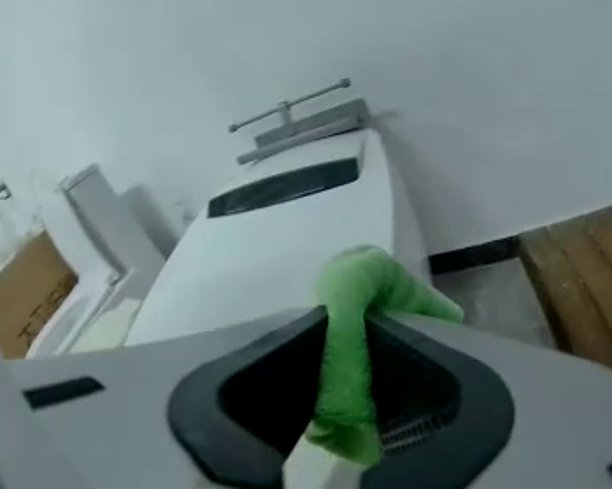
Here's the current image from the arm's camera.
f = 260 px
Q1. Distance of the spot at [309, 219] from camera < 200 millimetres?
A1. no

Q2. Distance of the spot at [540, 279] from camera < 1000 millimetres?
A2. yes

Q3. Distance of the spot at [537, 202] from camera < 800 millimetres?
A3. yes

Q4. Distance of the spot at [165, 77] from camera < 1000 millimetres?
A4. yes

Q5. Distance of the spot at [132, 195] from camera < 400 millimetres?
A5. no

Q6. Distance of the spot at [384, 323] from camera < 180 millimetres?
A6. yes

